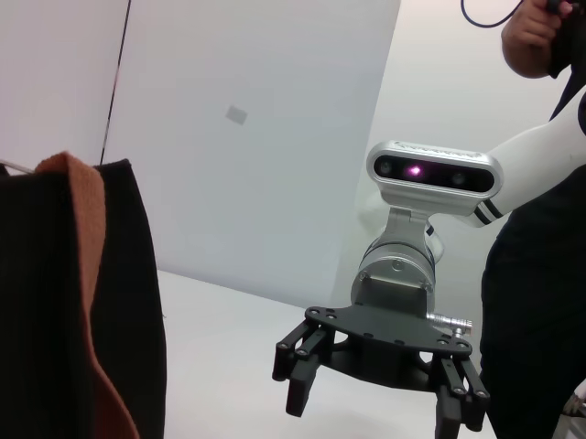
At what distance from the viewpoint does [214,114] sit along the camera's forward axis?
871mm

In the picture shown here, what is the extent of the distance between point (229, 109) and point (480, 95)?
1064 mm

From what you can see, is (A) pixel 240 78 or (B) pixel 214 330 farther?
(A) pixel 240 78

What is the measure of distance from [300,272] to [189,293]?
179 millimetres

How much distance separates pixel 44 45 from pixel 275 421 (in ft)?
1.806

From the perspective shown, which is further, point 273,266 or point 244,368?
point 273,266

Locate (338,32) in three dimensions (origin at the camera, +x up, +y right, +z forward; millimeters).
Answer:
(283, 77, 836)

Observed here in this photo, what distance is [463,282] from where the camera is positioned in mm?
1626

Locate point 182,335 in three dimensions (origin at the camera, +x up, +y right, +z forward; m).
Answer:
(-0.127, -0.117, 0.626)

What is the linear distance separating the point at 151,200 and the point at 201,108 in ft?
0.550

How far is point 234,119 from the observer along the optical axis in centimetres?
86.7

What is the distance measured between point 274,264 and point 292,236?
54 millimetres

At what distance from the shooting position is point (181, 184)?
0.886 metres

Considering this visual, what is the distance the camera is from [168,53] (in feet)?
2.853

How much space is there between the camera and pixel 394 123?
1.696 metres

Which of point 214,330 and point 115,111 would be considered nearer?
point 214,330

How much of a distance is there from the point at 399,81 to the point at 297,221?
3.226 ft

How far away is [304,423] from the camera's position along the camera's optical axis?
486 millimetres

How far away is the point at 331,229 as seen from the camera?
0.861 metres

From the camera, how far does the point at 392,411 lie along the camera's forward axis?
55.2cm

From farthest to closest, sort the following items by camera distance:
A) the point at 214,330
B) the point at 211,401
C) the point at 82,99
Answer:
the point at 82,99, the point at 214,330, the point at 211,401

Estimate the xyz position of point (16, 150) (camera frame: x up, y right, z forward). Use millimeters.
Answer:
(92, -347, 721)

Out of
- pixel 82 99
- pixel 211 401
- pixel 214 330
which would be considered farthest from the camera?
pixel 82 99
